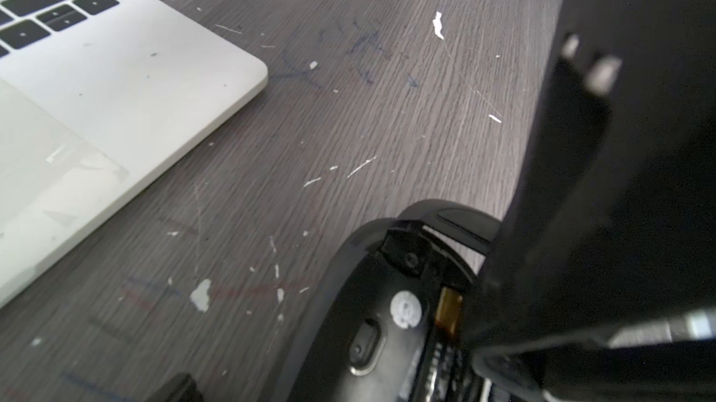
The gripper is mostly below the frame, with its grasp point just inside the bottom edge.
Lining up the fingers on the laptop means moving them 0.122 metres left and 0.075 metres up.
